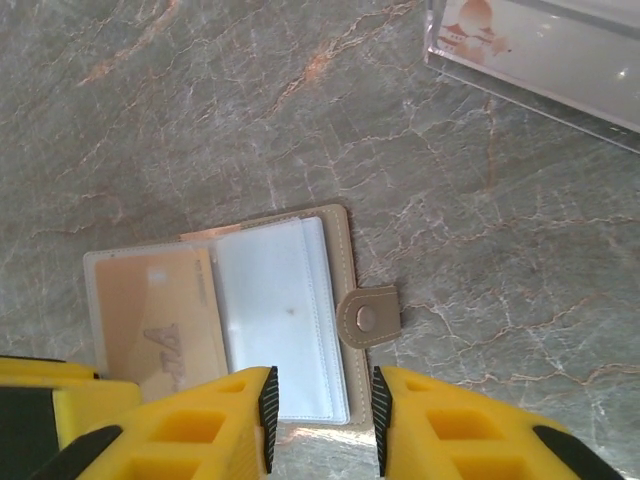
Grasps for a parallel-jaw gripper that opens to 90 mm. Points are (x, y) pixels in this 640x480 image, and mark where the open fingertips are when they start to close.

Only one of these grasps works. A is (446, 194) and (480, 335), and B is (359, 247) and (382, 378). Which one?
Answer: B

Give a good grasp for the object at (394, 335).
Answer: [[326, 315], [437, 297]]

